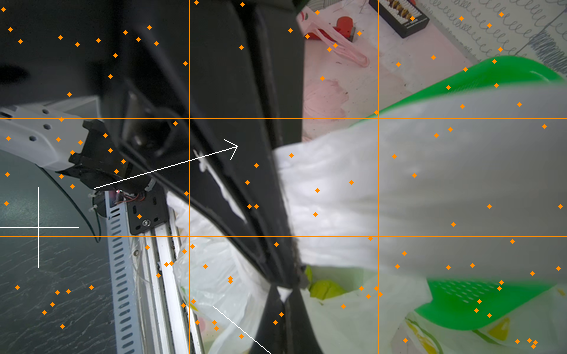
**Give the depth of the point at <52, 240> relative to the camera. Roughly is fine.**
The point at <52, 240> sits 15 inches from the camera.

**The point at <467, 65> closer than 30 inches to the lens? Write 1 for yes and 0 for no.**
1

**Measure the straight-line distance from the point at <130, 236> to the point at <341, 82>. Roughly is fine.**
distance from the point at <130, 236> to the point at <341, 82> is roughly 21 inches

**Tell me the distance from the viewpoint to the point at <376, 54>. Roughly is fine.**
From the look of it, the point at <376, 54> is 18 inches from the camera.

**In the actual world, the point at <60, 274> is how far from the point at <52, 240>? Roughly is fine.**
The distance separating the point at <60, 274> and the point at <52, 240> is roughly 3 inches.

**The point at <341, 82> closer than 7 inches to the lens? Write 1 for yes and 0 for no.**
0

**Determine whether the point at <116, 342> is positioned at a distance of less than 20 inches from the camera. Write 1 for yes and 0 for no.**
1

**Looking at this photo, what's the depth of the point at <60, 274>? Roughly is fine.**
The range from the camera to the point at <60, 274> is 14 inches.

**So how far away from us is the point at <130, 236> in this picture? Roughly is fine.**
The point at <130, 236> lies at roughly 15 inches from the camera.

